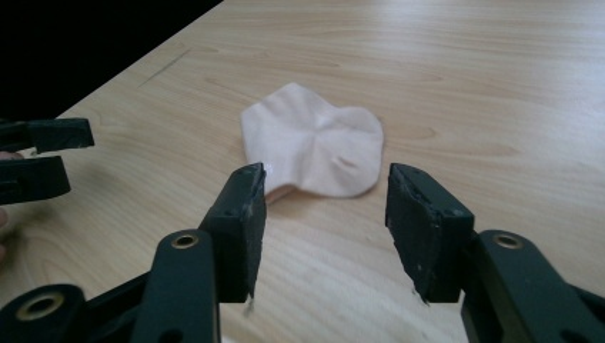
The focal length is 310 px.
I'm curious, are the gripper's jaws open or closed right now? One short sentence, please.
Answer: The gripper is open.
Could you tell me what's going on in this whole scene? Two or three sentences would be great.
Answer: A pale, soft-looking piece of fabric lies on a table, with dark gripper fingers reaching in from the bottom of the view. Another dark jaw-like part pokes in from the left edge, and the area beyond the table's far left edge is black.
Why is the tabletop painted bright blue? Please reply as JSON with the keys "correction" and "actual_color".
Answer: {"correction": "The tabletop isn't bright blue; it has a light wood-grain look.", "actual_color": "light tan"}
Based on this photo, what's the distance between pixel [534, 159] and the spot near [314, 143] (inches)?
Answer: Approx. 5.3 in
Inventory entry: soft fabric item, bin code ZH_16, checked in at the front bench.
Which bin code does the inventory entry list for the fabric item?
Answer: Bin code ZH_16
